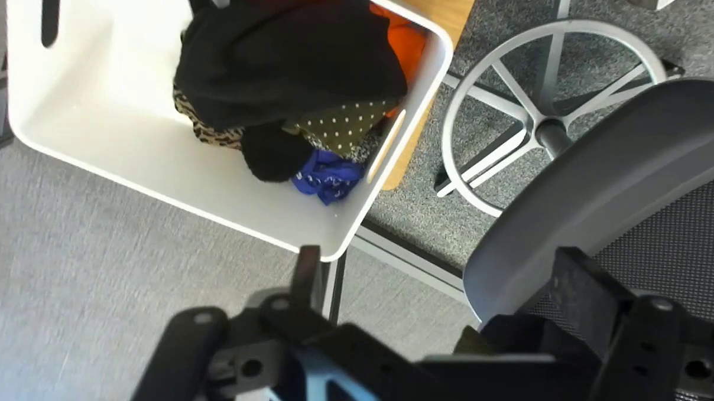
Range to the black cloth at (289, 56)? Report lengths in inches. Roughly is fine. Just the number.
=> 18
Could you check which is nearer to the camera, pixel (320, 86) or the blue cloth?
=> pixel (320, 86)
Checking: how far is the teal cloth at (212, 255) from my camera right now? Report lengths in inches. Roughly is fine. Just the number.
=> Not found
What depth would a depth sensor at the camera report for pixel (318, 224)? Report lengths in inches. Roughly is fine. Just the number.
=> 23
